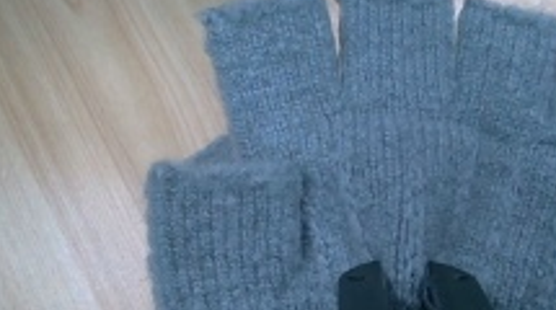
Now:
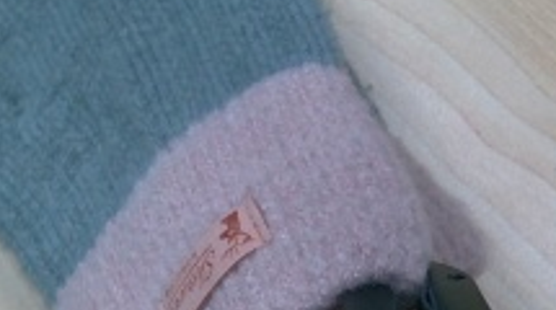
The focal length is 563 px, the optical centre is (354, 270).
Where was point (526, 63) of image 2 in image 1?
out of view
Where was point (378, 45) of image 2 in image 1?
hidden
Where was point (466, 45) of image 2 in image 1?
out of view
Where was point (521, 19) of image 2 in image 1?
out of view
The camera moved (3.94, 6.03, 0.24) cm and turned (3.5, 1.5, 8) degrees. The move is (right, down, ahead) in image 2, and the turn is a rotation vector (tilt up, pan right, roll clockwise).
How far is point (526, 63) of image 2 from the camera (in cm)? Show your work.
In image 1: out of view, so can't triangulate
Depth ~ 19.0 cm
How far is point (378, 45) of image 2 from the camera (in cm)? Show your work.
In image 1: hidden, so can't triangulate
Depth ~ 19.3 cm
